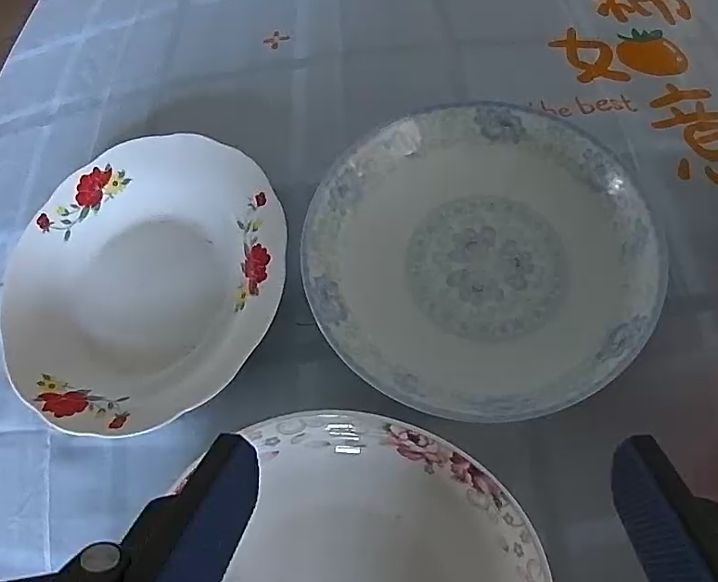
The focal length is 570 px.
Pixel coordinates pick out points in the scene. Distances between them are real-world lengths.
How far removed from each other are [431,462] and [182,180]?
213mm

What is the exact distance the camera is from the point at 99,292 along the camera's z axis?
31.4 centimetres

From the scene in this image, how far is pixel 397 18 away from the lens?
15.42 inches

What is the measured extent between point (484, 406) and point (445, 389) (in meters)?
0.022

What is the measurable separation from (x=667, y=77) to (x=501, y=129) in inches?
5.98

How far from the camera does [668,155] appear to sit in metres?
0.309

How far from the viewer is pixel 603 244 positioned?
0.279 m

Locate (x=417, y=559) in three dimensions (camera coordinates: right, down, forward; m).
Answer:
(0.024, 0.120, 0.234)

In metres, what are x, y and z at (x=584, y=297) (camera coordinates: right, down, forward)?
(0.114, 0.004, 0.272)

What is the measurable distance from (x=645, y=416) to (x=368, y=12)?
341 millimetres

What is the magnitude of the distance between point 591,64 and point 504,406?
259mm

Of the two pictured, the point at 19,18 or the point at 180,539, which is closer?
the point at 180,539

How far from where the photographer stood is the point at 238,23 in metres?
0.413

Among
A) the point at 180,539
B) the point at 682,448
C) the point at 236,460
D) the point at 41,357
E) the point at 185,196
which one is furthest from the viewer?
the point at 185,196

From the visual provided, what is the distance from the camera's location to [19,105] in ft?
1.362

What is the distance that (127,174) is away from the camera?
0.325 m

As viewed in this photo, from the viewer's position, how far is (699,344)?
0.845ft

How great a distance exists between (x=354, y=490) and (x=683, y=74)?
13.88 inches

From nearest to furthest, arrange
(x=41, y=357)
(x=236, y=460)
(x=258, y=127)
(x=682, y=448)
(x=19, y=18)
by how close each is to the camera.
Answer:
1. (x=236, y=460)
2. (x=682, y=448)
3. (x=41, y=357)
4. (x=258, y=127)
5. (x=19, y=18)

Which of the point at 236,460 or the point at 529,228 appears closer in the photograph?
the point at 236,460

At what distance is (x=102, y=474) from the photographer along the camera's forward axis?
26.9 cm

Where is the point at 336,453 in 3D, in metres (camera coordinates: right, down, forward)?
(-0.011, 0.073, 0.248)

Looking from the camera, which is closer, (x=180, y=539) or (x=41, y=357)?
(x=180, y=539)
